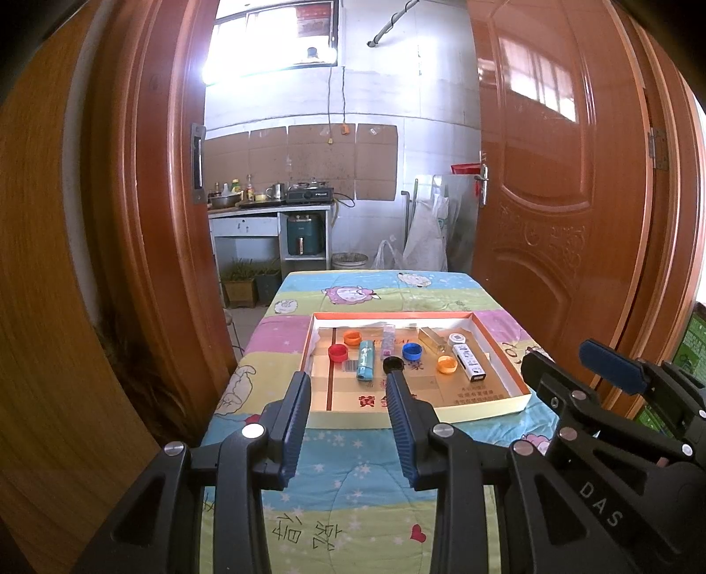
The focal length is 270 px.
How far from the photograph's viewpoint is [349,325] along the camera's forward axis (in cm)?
48.6

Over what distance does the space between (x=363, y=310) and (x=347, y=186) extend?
1.806 meters

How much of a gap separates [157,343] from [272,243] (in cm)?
190.8

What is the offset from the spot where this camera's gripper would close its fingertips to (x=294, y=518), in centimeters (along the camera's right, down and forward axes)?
(-5.2, 15.7, 5.9)

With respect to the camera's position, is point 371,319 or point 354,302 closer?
point 371,319

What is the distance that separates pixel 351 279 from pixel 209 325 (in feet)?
1.499

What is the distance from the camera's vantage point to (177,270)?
0.251 meters

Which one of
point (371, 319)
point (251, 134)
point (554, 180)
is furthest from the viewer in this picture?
point (251, 134)

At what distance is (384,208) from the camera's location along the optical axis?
6.939 feet

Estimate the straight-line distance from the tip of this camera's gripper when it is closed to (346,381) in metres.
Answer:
0.241

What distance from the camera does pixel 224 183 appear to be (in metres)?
2.006

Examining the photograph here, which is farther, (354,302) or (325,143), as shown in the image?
(325,143)

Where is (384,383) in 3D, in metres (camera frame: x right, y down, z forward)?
(0.046, 0.102, 0.360)

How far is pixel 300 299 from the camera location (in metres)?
0.613

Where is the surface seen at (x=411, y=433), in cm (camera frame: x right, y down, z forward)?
(1.9, 4.0, 7.9)

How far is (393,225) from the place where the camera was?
7.078ft

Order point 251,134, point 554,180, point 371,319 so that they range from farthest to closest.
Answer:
1. point 251,134
2. point 554,180
3. point 371,319

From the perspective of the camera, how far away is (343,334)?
0.474 m

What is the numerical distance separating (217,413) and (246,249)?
1.975 meters

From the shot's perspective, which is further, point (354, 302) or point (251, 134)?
point (251, 134)

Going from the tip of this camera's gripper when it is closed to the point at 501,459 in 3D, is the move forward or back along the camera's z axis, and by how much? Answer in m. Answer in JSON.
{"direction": "back", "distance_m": 0.066}

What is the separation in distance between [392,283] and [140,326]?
58.7 cm

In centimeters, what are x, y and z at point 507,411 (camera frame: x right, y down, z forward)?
(20.3, 13.3, 29.1)

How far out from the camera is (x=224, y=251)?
1884mm

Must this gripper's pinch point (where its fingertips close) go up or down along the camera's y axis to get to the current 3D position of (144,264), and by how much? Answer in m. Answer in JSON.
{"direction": "up", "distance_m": 0.076}

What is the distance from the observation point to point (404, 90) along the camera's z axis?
5.532 ft

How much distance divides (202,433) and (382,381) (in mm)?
251
